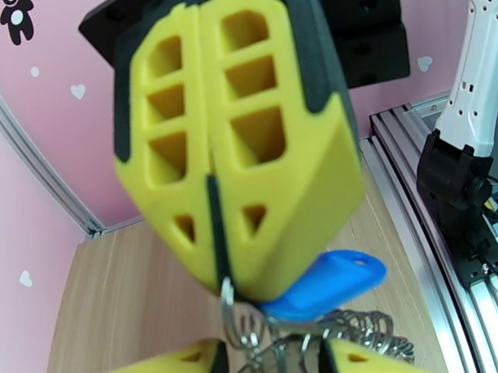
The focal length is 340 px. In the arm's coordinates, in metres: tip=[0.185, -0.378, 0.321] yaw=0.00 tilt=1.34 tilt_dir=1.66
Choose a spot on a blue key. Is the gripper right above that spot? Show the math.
Blue key: at (326, 284)
Where the gripper would land: (281, 352)
Gap right in the picture ≈ 0.020 m
Gap up in the picture ≈ 0.004 m
Picture right, in the arm's axes = (cos(yaw), sin(yaw)) = (cos(0.00), sin(0.00)) = (1.000, 0.000)
Picture up, in the arm's axes = (-sin(yaw), cos(yaw)) = (0.000, 1.000)
Move = gap right × picture right + gap up × picture up = 0.020 × (1.000, 0.000) + 0.004 × (0.000, 1.000) = (0.020, 0.004) m
Goal = tip + move = (0.185, -0.378) + (0.020, 0.004) = (0.205, -0.374) m
Length of the move = √(0.020² + 0.004²) = 0.02040 m
Lined up (within 0.02 m)? 0.02040 ≥ 0.02, so no
